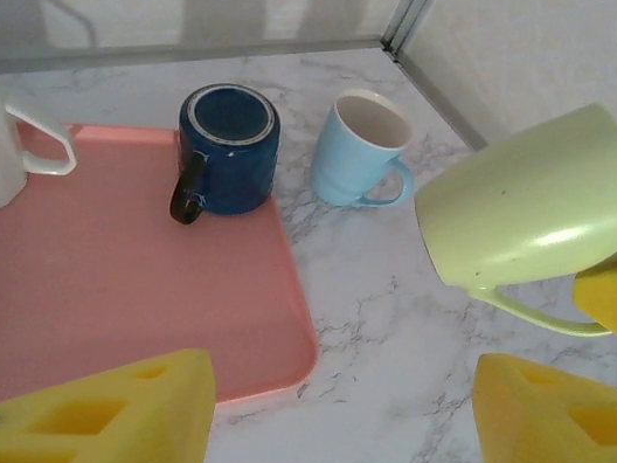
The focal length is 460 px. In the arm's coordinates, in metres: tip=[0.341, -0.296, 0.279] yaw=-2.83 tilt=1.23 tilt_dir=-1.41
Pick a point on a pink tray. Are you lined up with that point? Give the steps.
Pink tray: at (110, 306)
Spot straight below the gripper: below the image
Error right in the image ≈ -0.085 m
Error up in the image ≈ 0.134 m
Image right, in the arm's axes = (cos(yaw), sin(yaw)) = (cos(-2.83), sin(-2.83)) = (-0.952, -0.307)
Image up, in the arm's axes = (-sin(yaw), cos(yaw)) = (0.307, -0.952)
Move = error right · image right + error up · image up = -0.085 · (-0.952, -0.307) + 0.134 · (0.307, -0.952) = (0.122, -0.101) m
Target = tip + move = (0.341, -0.296) + (0.122, -0.101) = (0.463, -0.397) m
Distance to move = √(0.122² + (-0.101)²) = 0.158 m
Lined up (within 0.02 m)? 0.158 ≥ 0.02, so no
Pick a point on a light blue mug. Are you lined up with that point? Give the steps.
Light blue mug: at (360, 147)
Spot straight below the gripper: below the image
Error right in the image ≈ 0.079 m
Error up in the image ≈ 0.285 m
Image right, in the arm's axes = (cos(yaw), sin(yaw)) = (cos(-2.83), sin(-2.83)) = (-0.952, -0.307)
Image up, in the arm's axes = (-sin(yaw), cos(yaw)) = (0.307, -0.952)
Move = error right · image right + error up · image up = 0.079 · (-0.952, -0.307) + 0.285 · (0.307, -0.952) = (0.012, -0.296) m
Target = tip + move = (0.341, -0.296) + (0.012, -0.296) = (0.353, -0.592) m
Distance to move = √(0.012² + (-0.296)²) = 0.296 m
Lined up (within 0.02 m)? 0.296 ≥ 0.02, so no
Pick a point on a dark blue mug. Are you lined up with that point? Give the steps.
Dark blue mug: at (228, 147)
Spot straight below the gripper: below the image
Error right in the image ≈ -0.032 m
Error up in the image ≈ 0.243 m
Image right, in the arm's axes = (cos(yaw), sin(yaw)) = (cos(-2.83), sin(-2.83)) = (-0.952, -0.307)
Image up, in the arm's axes = (-sin(yaw), cos(yaw)) = (0.307, -0.952)
Move = error right · image right + error up · image up = -0.032 · (-0.952, -0.307) + 0.243 · (0.307, -0.952) = (0.105, -0.222) m
Target = tip + move = (0.341, -0.296) + (0.105, -0.222) = (0.446, -0.518) m
Distance to move = √(0.105² + (-0.222)²) = 0.246 m
Lined up (within 0.02 m)? 0.246 ≥ 0.02, so no
